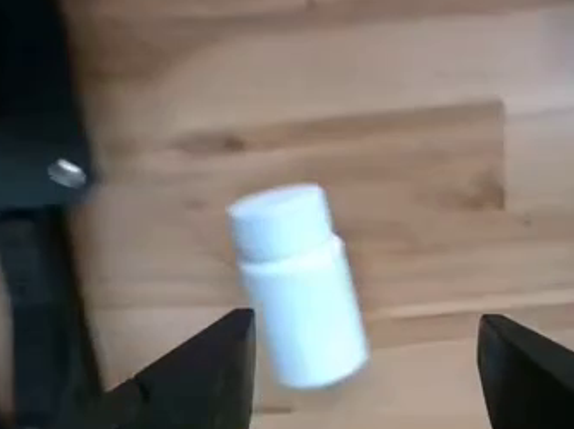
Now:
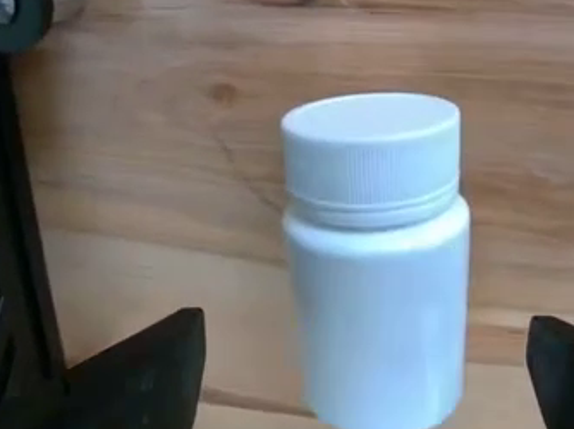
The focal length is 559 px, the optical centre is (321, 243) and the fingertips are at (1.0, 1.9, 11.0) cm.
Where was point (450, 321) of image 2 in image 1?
[344, 305]
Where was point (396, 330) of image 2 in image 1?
[316, 312]
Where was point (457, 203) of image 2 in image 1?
[333, 237]
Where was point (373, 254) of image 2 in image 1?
[295, 271]
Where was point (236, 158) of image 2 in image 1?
[207, 242]
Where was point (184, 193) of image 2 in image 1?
[178, 269]
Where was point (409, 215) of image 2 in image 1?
[308, 246]
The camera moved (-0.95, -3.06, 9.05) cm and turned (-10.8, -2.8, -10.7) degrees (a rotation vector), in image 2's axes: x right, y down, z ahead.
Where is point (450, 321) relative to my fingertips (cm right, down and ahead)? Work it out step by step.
Same point in image 1: (344, 305)
Lens distortion: small
Corrected for the turn = (344, 305) rotated by (10.8, 2.8, 10.7) degrees = (369, 206)
Parallax in y = 206 - 321 = -115 px
Pixels from centre = 206 - 243 = -37 px
Depth = (focal length * move down - pixels from centre * move ahead) / parallax = (559 * (-3.06) - (-37) * 9.05) / (-115) = (-1710.54 - (-334.85)) / (-115) = -1375.69 / (-115) = 12.0 cm
Right of the camera = (x - centre x) * depth / focal length = (450 - 321) * 12.0 / 559 = 2.8 cm
Down from the camera = (y - centre y) * depth / focal length = (321 - 243) * 12.0 / 559 = 1.7 cm
Offset = (right, down, depth) - fingertips = (2.8, 1.7, 12.0) - (1.0, 1.9, 11.0) = (1.8, -0.2, 1.0) cm
Is that point where the fingertips would close? maybe
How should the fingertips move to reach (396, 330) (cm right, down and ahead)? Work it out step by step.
Same point in image 1: (316, 312)
Lens distortion: small
Corrected for the turn = (316, 312) rotated by (10.8, 2.8, 10.7) degrees = (340, 207)
Parallax in y = 207 - 330 = -123 px
Pixels from centre = 207 - 243 = -36 px
Depth = (focal length * move down - pixels from centre * move ahead) / parallax = (559 * (-3.06) - (-36) * 9.05) / (-123) = (-1710.54 - (-325.8)) / (-123) = -1384.74 / (-123) = 11.3 cm
Right of the camera = (x - centre x) * depth / focal length = (396 - 321) * 11.3 / 559 = 1.5 cm
Down from the camera = (y - centre y) * depth / focal length = (330 - 243) * 11.3 / 559 = 1.8 cm
Offset = (right, down, depth) - fingertips = (1.5, 1.8, 11.3) - (1.0, 1.9, 11.0) = (0.5, -0.1, 0.3) cm
Is that point where the fingertips would close? yes
